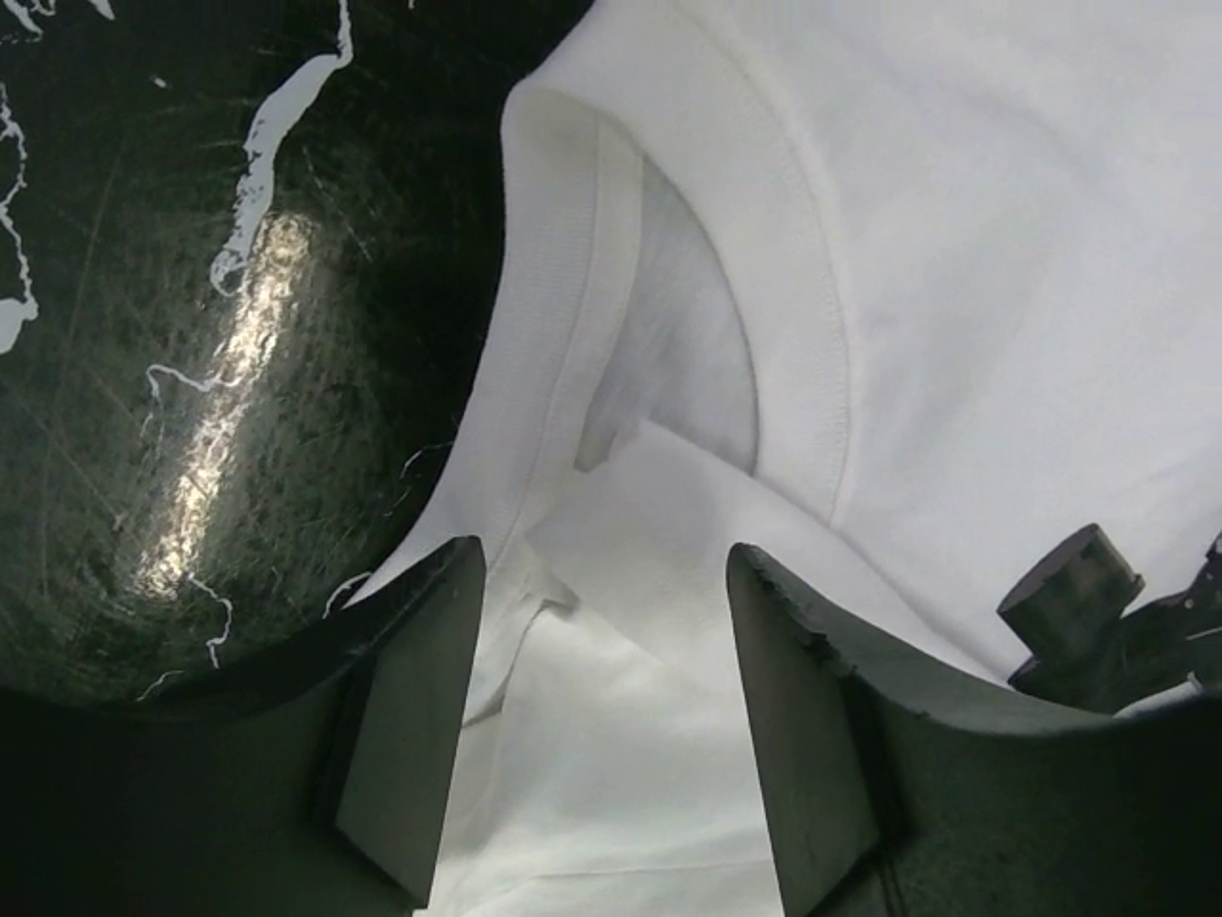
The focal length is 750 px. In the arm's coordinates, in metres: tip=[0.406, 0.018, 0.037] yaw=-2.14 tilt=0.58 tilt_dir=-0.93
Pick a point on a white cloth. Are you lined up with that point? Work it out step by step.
White cloth: at (951, 201)
Where the gripper would land: (598, 549)
Gap right in the picture ≈ 0.082 m
Gap up in the picture ≈ 0.070 m
Picture right, in the arm's axes = (cos(yaw), sin(yaw)) = (cos(-2.14), sin(-2.14)) = (-0.539, -0.842)
Picture up, in the arm's axes = (-sin(yaw), cos(yaw)) = (0.842, -0.539)
Move = gap right * picture right + gap up * picture up = 0.082 * (-0.539, -0.842) + 0.070 * (0.842, -0.539) = (0.015, -0.107) m
New position = tip + move = (0.406, 0.018) + (0.015, -0.107) = (0.421, -0.089) m
Length of the move = sqrt(0.015^2 + (-0.107)^2) = 0.108 m
Lined up (within 0.02 m)? 0.108 >= 0.02, so no
